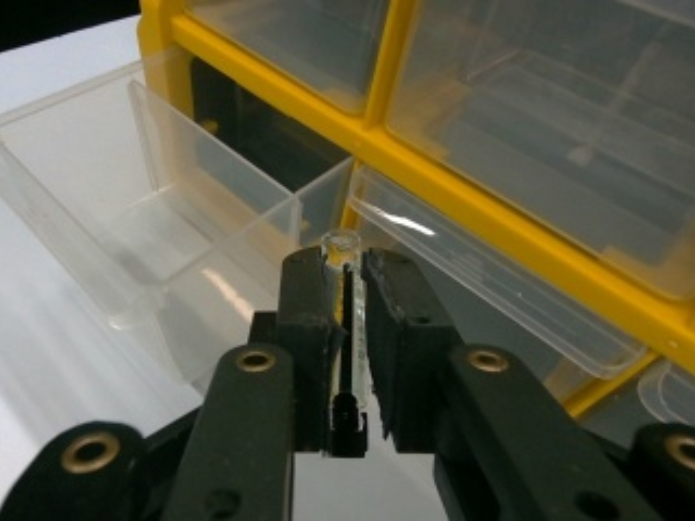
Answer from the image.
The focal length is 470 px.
What's nearer the camera in this picture, the spot at pixel (213, 229) or the spot at pixel (439, 276)?
Answer:
The spot at pixel (439, 276)
What's nearer the camera in this picture, the spot at pixel (559, 133) or the spot at pixel (40, 326)?
Answer:
The spot at pixel (559, 133)
What's nearer the camera in this picture, the spot at pixel (342, 302) or the spot at pixel (157, 387)?
Answer:
The spot at pixel (342, 302)
